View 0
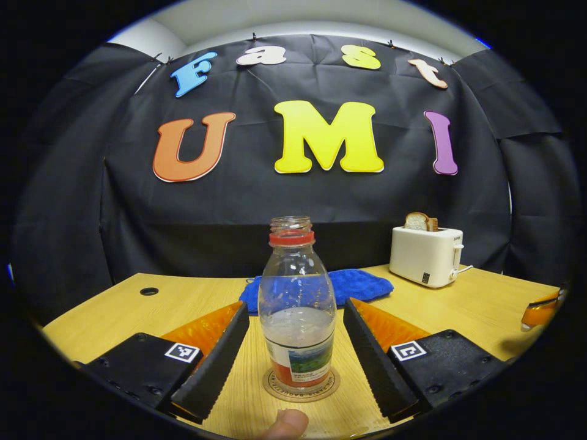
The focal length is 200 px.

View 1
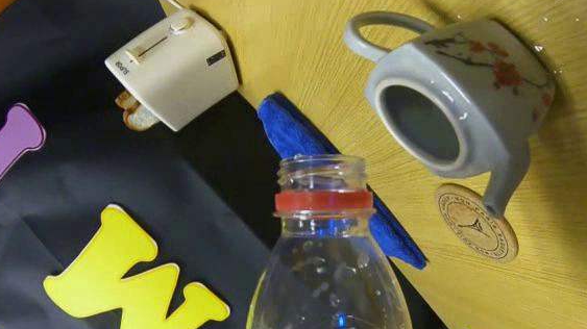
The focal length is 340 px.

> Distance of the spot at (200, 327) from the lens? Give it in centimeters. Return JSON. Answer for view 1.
{"estimate_cm": 57.1}
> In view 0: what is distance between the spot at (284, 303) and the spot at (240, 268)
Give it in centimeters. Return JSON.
{"estimate_cm": 46.4}
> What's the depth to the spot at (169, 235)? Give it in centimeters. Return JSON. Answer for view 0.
{"estimate_cm": 52.1}
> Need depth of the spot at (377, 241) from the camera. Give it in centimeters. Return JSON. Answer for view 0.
{"estimate_cm": 57.0}
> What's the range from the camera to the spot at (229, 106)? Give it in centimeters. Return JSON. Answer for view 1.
{"estimate_cm": 64.6}
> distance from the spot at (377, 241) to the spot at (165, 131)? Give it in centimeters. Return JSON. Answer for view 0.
{"estimate_cm": 84.1}
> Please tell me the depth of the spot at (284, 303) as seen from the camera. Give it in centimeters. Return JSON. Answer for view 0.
{"estimate_cm": 12.0}
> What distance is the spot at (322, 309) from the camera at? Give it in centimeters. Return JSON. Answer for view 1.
{"estimate_cm": 8.4}
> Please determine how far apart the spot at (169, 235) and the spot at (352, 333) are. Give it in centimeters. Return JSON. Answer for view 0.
{"estimate_cm": 59.6}
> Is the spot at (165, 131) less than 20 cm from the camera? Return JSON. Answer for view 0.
{"estimate": false}
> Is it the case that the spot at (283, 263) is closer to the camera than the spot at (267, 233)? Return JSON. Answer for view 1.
{"estimate": true}
